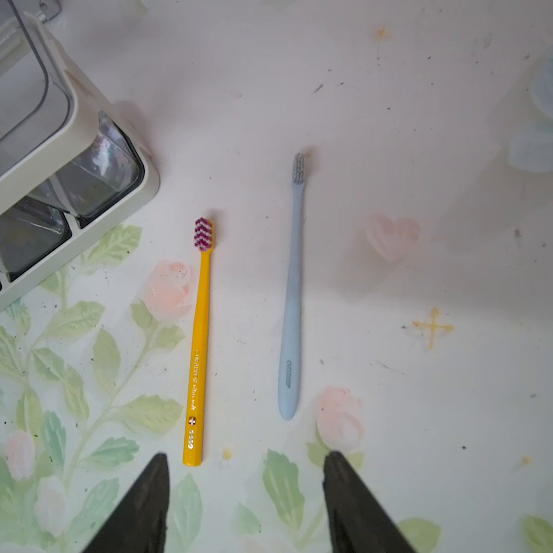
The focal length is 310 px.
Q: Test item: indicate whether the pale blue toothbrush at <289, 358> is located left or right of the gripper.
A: The answer is right.
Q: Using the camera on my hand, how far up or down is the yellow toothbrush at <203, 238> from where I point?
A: Target offset 13 mm up.
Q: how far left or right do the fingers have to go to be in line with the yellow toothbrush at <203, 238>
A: That's 35 mm left.
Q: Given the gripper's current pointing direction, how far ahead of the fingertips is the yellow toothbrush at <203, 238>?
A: 166 mm more.
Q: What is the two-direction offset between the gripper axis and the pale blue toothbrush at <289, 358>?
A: Move the gripper 31 mm right and 59 mm down.
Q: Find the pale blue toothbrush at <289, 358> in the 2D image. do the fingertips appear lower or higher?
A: The fingertips are lower in the 2D image.
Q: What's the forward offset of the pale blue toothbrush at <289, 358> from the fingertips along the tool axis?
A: Still 123 mm.
